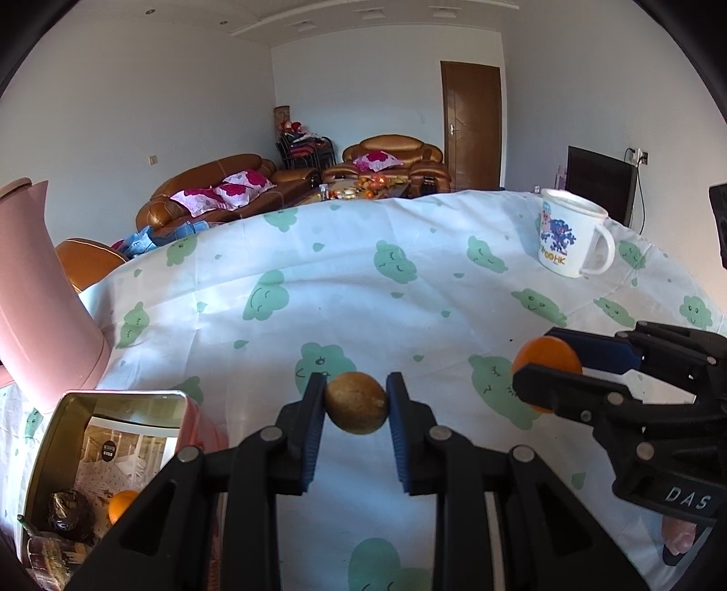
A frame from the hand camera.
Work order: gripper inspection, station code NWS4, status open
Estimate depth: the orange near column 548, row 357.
About 10.3 centimetres.
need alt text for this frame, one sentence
Black grippers hold round fruit above a patterned tablecloth, with a living room in the background.
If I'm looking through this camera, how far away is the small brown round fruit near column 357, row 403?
I'd estimate 10.0 centimetres.
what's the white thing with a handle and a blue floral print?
a mug
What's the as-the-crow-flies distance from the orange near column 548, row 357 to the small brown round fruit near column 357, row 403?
Looks like 8.8 centimetres.
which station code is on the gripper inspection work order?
The station code is NWS4.
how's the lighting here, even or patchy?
It's uneven, with the near part of the table in shade and brighter light on the far part.
